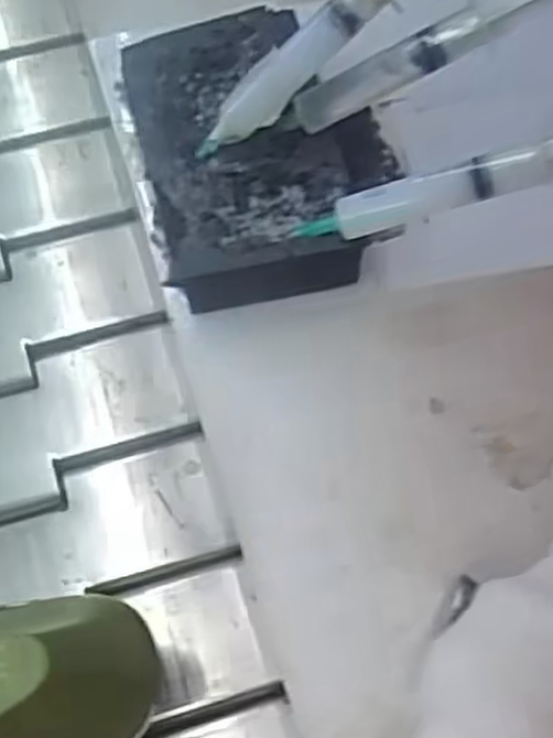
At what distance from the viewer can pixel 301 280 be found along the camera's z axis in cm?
37.6

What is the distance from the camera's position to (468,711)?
230 mm

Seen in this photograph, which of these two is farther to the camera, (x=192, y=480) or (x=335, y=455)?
(x=192, y=480)

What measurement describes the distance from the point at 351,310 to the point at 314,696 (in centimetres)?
16.4

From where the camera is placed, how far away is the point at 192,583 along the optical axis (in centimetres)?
37.4

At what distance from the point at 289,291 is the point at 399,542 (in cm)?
12.1

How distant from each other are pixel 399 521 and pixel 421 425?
43 mm

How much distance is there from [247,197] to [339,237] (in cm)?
4.4

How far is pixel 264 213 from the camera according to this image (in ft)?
1.184

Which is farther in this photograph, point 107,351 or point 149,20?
point 149,20

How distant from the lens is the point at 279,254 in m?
0.347

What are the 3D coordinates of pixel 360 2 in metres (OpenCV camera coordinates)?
(0.033, -0.143, 0.341)

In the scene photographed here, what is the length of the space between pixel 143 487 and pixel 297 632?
11.3cm

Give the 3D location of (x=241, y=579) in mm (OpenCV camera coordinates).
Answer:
(-16, 96, 376)

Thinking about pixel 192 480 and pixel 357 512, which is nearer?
pixel 357 512

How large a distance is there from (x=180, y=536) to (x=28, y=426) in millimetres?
94

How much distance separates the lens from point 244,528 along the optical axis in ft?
1.104

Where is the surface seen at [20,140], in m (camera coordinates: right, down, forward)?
(-0.142, -0.126, 0.478)

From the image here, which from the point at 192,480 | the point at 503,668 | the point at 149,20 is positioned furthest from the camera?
the point at 149,20

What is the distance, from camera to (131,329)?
434 millimetres

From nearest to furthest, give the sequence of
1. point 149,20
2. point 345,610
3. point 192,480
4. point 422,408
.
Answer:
1. point 345,610
2. point 422,408
3. point 192,480
4. point 149,20

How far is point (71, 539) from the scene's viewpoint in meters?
0.385

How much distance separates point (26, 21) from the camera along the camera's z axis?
51.6 cm
